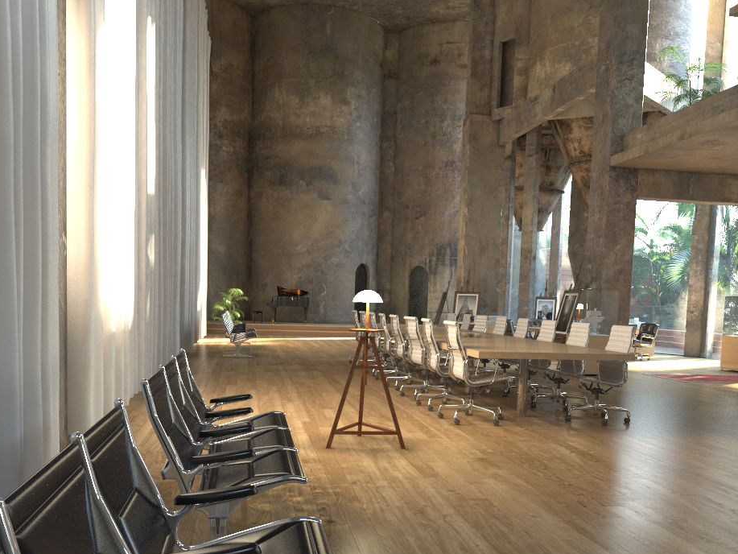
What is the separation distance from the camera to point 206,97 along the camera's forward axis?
20.0 meters

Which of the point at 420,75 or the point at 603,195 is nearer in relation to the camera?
the point at 603,195

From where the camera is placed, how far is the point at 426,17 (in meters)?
27.1

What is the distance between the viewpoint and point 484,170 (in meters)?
20.4

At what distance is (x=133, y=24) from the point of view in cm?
761

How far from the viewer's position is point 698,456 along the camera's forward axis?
5705 mm

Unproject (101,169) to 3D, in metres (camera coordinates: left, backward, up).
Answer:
(2.15, -5.87, 0.85)

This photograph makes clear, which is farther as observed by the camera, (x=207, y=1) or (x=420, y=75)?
(x=420, y=75)

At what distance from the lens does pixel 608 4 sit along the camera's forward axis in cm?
1400

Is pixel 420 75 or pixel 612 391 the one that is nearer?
pixel 612 391

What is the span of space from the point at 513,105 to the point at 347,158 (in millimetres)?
8132

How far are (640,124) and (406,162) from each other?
14821 millimetres

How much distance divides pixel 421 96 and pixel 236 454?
2591 centimetres

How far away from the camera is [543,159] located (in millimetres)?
22050

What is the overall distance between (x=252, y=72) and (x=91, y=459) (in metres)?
27.3

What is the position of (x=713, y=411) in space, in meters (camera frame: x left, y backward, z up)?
(-4.15, -8.35, -1.62)

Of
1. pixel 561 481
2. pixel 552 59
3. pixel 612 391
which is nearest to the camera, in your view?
pixel 561 481

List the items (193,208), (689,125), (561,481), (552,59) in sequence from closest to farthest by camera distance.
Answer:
(561,481) < (689,125) < (193,208) < (552,59)

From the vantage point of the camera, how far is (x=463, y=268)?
20.2m

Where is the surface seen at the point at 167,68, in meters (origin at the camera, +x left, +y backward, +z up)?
(2.81, -10.34, 2.87)

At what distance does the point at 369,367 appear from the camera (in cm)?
576

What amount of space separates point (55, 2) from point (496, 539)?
408 centimetres

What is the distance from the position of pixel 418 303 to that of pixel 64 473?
26078 mm
